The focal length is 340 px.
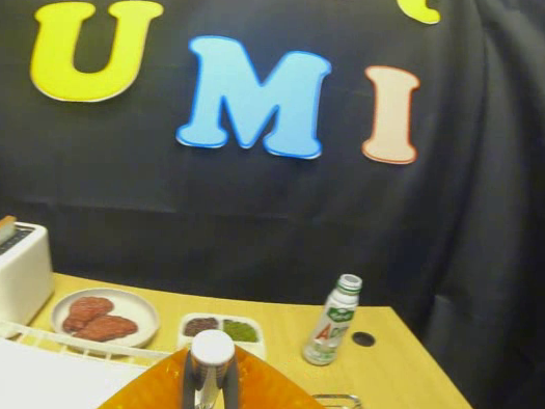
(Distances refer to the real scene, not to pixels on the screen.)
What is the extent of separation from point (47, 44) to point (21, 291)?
68.2 cm

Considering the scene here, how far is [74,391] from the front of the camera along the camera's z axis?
33.5 centimetres

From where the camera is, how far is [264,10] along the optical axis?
75.1 cm

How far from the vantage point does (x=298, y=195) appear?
2.834ft

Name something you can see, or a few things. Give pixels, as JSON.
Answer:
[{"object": "orange plate", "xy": [267, 407]}, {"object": "metal spoon", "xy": [208, 376]}]

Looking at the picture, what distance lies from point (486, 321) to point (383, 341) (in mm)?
376

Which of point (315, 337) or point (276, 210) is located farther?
point (276, 210)

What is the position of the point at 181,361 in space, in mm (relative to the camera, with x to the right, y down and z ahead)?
(-34, 71, 118)

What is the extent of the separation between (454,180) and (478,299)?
0.410m

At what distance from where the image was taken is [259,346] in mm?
549

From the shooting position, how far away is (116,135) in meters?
0.721

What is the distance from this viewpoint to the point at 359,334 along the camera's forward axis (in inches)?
26.28

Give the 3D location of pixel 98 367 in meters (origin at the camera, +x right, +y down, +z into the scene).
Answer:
(-0.247, 0.279, 0.399)

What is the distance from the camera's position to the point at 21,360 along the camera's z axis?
35.0cm

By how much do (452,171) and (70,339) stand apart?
106.8cm

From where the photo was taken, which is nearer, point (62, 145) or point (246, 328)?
point (246, 328)

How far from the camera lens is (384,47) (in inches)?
33.39
